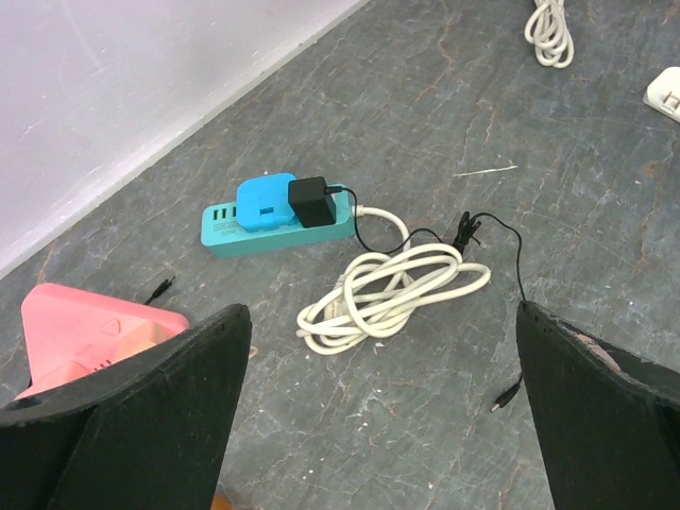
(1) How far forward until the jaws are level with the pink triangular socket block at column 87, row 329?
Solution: Approx. 128 millimetres
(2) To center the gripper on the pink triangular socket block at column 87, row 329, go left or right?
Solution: Left
